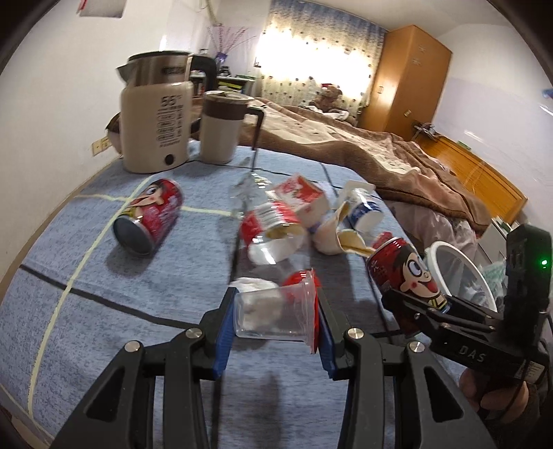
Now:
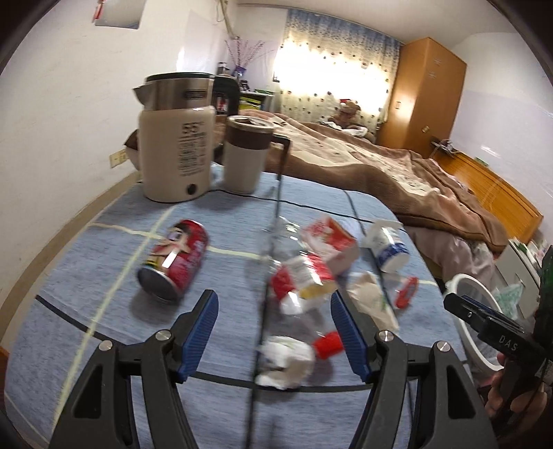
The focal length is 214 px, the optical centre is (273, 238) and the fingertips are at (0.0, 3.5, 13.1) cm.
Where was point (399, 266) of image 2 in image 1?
[373, 226]
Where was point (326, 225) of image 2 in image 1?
[296, 182]
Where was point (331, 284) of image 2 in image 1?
[298, 227]
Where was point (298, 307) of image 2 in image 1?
[265, 250]
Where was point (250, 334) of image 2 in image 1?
[220, 281]
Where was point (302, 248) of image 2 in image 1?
[271, 198]
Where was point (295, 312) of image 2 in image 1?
[264, 258]
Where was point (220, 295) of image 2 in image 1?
[193, 247]
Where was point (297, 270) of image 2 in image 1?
[264, 214]
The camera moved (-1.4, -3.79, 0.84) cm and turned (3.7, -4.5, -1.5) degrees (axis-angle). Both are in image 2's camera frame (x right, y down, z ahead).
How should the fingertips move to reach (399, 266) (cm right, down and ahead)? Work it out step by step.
Same point in image 1: (373, 226)
Lens distortion: too large to triangulate
Depth by eye ~ 28.1 cm
Right of the camera ~ 19.1 cm
Down from the camera ~ 4.4 cm
From the fingertips = (right, down, depth) - fingertips = (19.1, 4.4, 28.1) - (0.0, 3.5, 13.1) = (19.1, 0.9, 15.0) cm
Between the fingers? no
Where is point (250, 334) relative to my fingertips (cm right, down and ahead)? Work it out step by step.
Same point in image 1: (220, 281)
Lens distortion: too large to triangulate
Depth by eye ~ 18.5 cm
Right of the camera ~ -2.2 cm
Down from the camera ~ 9.0 cm
From the fingertips = (right, down, depth) - fingertips = (-2.2, 9.0, 18.5) - (0.0, 3.5, 13.1) = (-2.2, 5.5, 5.4) cm
Between the fingers? no
